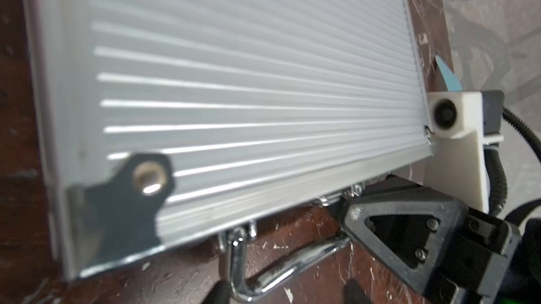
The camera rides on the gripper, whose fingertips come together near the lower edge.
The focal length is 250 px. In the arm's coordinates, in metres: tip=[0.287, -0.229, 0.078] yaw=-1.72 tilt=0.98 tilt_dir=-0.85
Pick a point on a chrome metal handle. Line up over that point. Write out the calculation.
Chrome metal handle: at (252, 288)
Going straight down, the gripper lands at: (215, 269)
Offset right in the image ≈ 0.026 m
Offset up in the image ≈ -0.013 m
Image right, in the arm's axes = (cos(yaw), sin(yaw)) = (cos(-1.72), sin(-1.72)) = (-0.149, -0.989)
Image up, in the arm's axes = (-sin(yaw), cos(yaw)) = (0.989, -0.149)
Move = offset right · image right + offset up · image up = 0.026 · (-0.149, -0.989) + (-0.013) · (0.989, -0.149) = (-0.017, -0.024) m
Goal = tip + move = (0.287, -0.229) + (-0.017, -0.024) = (0.270, -0.253) m
Length of the move = √((-0.017)² + (-0.024)²) = 0.029 m
Lined up already (within 0.02 m)? 0.029 ≥ 0.02, so no
